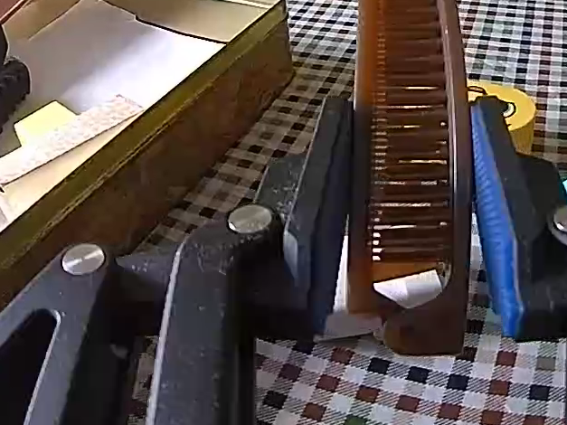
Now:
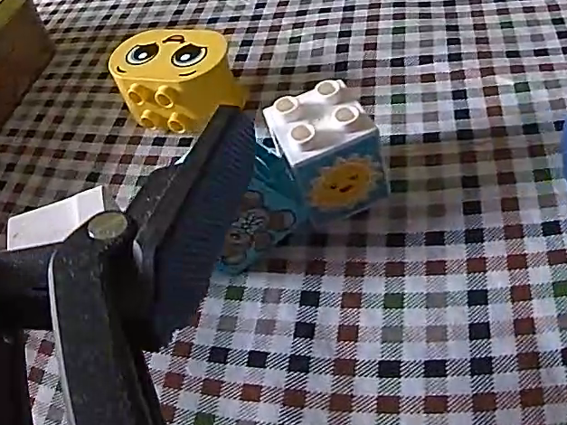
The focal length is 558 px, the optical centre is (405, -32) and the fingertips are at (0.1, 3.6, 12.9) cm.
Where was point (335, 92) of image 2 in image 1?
out of view
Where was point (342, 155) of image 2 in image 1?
out of view
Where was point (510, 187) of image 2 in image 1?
out of view
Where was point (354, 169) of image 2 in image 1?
out of view
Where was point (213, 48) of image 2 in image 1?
[522, 106]
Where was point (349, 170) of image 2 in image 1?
out of view
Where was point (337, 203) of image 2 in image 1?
out of view
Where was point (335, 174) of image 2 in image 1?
out of view
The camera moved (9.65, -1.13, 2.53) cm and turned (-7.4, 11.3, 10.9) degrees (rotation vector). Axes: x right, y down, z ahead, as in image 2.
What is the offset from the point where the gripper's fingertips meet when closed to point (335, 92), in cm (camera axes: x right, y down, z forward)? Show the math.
In image 1: out of view, so can't triangulate
Depth: about 18.8 cm
Right of the camera = (x - centre x) * depth / focal length = (335 - 405) * 18.8 / 558 = -2.4 cm
Down from the camera = (y - centre y) * depth / focal length = (92 - (-32)) * 18.8 / 558 = 4.2 cm
From the fingertips = (right, down, depth) - fingertips = (-2.4, 4.2, 18.8) - (0.1, 3.6, 12.9) = (-2.5, 0.6, 5.9) cm
Would closing now pinch that exact spot? no
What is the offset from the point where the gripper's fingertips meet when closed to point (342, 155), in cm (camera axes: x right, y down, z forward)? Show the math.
In image 1: out of view, so can't triangulate
Depth: about 17.3 cm
Right of the camera: about -2.1 cm
Down from the camera: about 6.0 cm
From the fingertips = (right, down, depth) - fingertips = (-2.1, 6.0, 17.3) - (0.1, 3.6, 12.9) = (-2.2, 2.4, 4.4) cm
Would closing now pinch that exact spot? no
